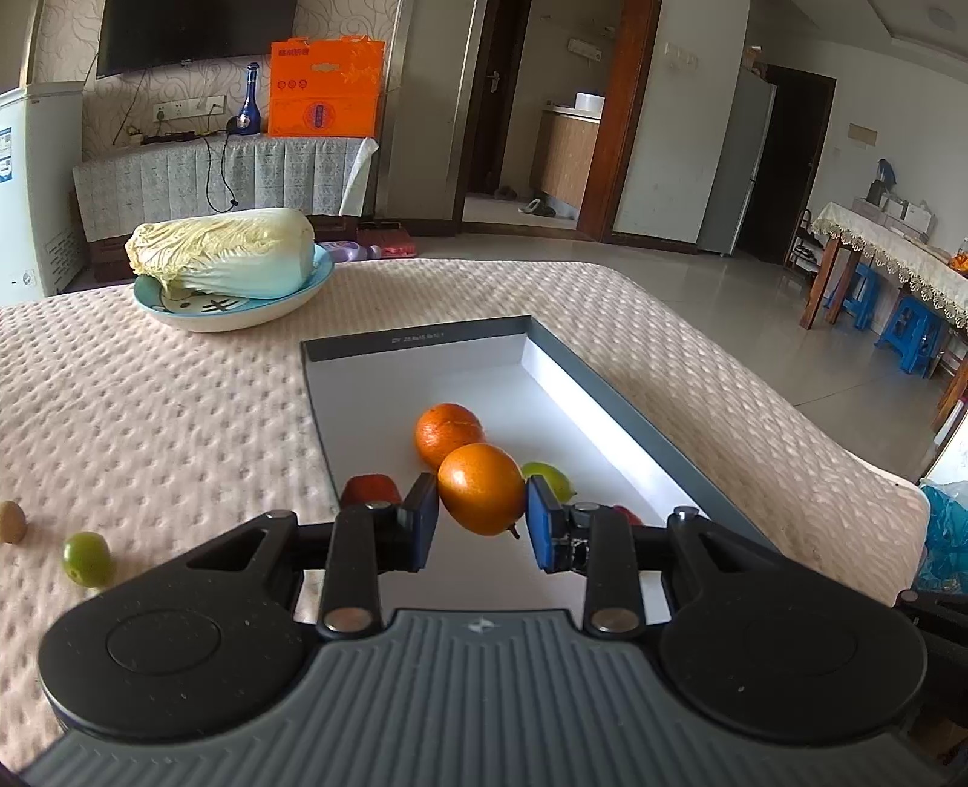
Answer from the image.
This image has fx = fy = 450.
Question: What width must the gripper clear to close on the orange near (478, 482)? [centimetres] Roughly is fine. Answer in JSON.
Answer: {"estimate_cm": 3}

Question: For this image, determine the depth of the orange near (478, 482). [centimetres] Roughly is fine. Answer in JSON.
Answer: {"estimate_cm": 14}

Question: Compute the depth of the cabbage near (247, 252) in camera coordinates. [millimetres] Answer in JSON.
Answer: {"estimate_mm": 338}

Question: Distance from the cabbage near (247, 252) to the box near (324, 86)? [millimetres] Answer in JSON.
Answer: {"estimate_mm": 1349}

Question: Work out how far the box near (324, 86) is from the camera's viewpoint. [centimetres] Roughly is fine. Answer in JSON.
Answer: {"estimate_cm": 126}

